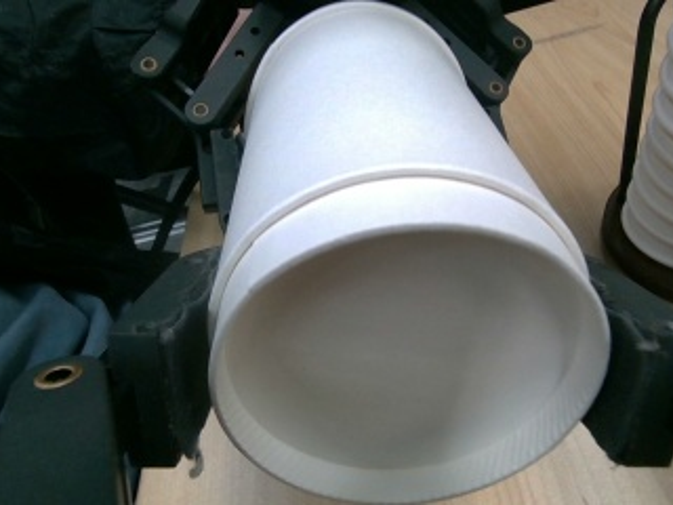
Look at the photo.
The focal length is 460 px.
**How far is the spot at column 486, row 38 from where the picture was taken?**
Its depth is about 0.162 metres.

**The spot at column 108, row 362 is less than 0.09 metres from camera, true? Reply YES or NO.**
YES

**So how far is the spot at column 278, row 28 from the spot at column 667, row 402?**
It comes to 0.146 metres.

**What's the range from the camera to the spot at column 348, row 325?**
The camera is 0.074 metres from the spot at column 348, row 325.

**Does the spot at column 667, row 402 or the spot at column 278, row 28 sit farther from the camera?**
The spot at column 278, row 28 lies farther out.

